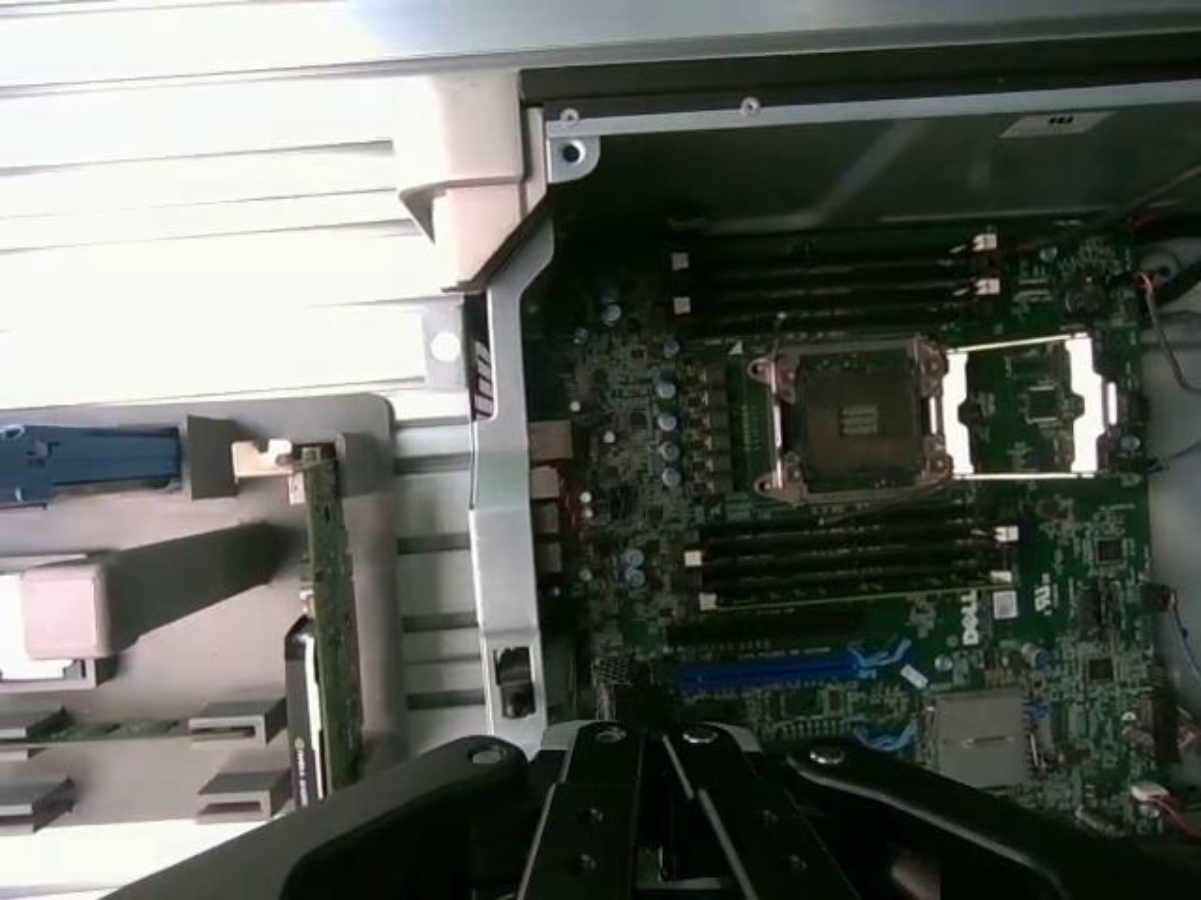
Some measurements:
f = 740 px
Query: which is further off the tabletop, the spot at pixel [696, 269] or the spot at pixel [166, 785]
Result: The spot at pixel [696, 269].
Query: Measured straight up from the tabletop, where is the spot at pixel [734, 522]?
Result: 1.7 cm.
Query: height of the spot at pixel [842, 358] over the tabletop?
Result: 1.6 cm.
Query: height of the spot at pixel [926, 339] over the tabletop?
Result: 2.1 cm.
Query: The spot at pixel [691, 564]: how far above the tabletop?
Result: 3.3 cm.
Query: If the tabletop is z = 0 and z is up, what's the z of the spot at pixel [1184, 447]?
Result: 0.0 cm.
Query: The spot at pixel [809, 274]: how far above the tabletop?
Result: 1.9 cm.
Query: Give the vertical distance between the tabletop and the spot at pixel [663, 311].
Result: 1.8 cm.
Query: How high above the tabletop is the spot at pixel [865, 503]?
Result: 1.7 cm.
